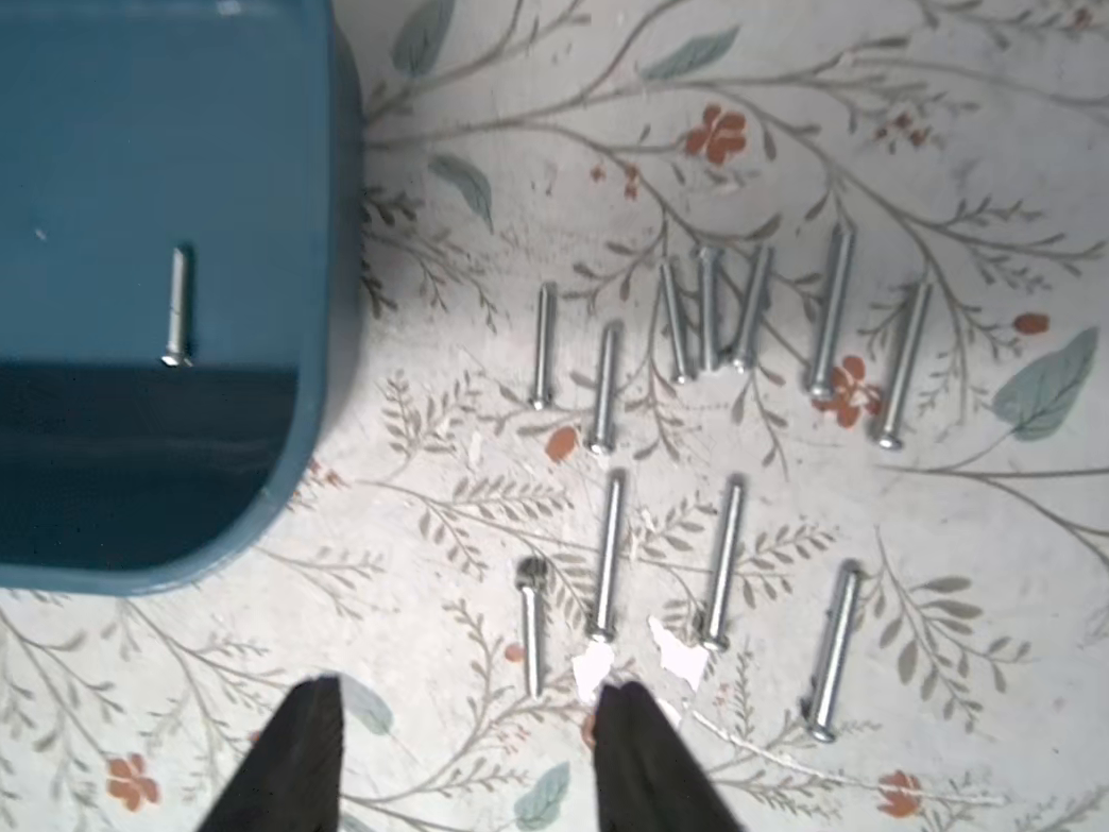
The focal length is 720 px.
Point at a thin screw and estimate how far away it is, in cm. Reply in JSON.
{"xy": [820, 707], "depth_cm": 19.6}
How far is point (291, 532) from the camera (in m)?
0.225
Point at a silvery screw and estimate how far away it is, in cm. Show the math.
Position in the image: (920, 300)
Edge pixels: (887, 448), (919, 282)
Size in pixels = sqrt((919 - 887)^2 + (448 - 282)^2) = 169 px
True size: about 4.3 cm
Depth = focal length * true size / size in pixels = 720 * 4.3 / 169 = 18.3 cm
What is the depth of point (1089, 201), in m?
0.190
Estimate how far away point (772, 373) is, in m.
0.203
